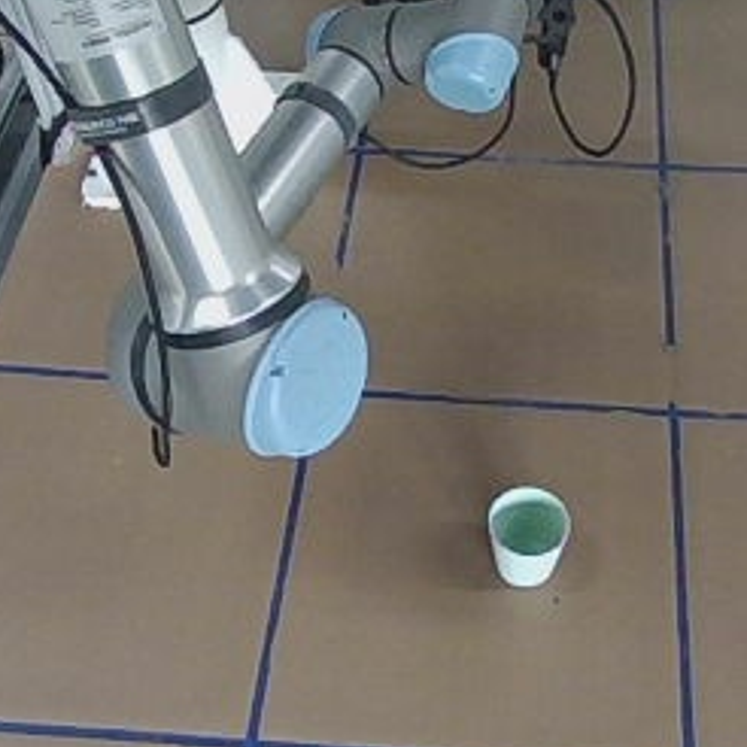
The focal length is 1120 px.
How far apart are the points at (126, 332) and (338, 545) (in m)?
0.367
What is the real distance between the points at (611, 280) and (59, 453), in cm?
66.3
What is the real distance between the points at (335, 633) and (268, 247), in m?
0.447
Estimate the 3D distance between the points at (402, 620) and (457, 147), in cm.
68.7
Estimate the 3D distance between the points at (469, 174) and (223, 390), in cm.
75.5
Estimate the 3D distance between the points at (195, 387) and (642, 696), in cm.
52.1
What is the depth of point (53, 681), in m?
1.058
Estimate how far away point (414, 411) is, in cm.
123.9
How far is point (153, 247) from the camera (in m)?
0.749
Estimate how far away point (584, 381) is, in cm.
126.2
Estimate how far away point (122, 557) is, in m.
1.132
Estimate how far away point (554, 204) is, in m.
1.424
